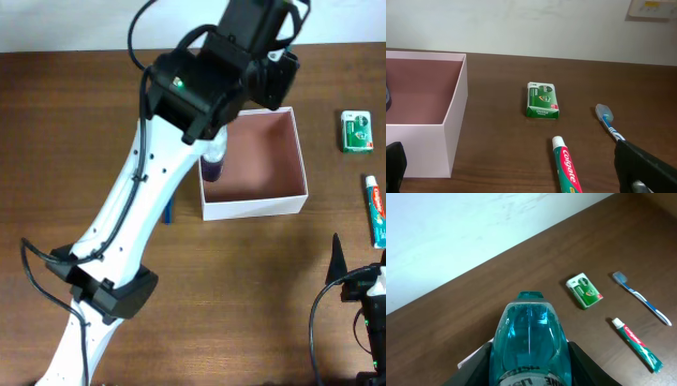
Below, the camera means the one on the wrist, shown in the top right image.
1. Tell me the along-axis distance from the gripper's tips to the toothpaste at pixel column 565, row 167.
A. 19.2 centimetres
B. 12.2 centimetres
B. 12.2 centimetres
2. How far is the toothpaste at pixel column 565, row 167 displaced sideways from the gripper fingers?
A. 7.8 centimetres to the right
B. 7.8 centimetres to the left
A. 7.8 centimetres to the right
